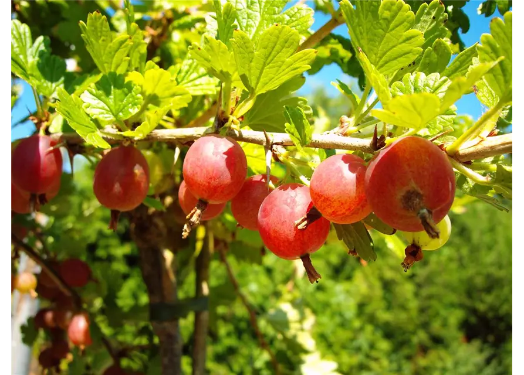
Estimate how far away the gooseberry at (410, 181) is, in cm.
8.9
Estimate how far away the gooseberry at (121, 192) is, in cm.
13.6
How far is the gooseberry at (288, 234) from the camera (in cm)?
10.6
